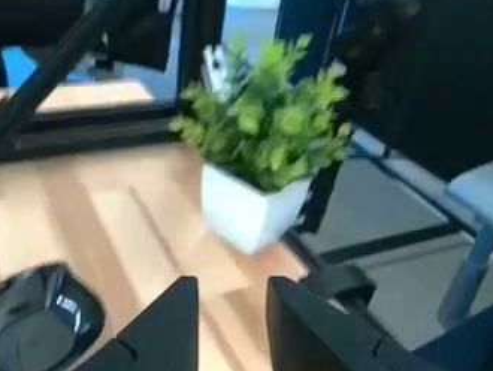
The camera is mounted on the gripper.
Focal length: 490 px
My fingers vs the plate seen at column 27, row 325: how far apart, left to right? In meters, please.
Left 0.110 m
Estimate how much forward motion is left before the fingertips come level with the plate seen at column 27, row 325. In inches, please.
6.1 in
